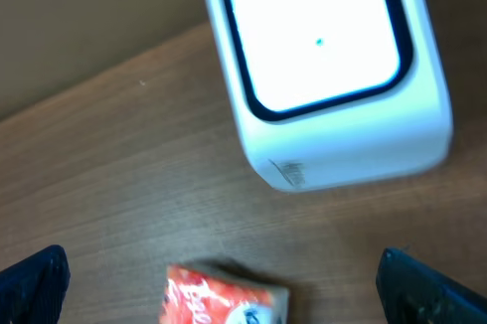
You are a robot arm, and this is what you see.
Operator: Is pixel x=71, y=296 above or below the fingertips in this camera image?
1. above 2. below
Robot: 2. below
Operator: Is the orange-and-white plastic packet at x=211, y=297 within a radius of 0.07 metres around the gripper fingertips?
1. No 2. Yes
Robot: 1. No
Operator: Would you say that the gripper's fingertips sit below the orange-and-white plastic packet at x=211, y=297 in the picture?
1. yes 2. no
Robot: 2. no
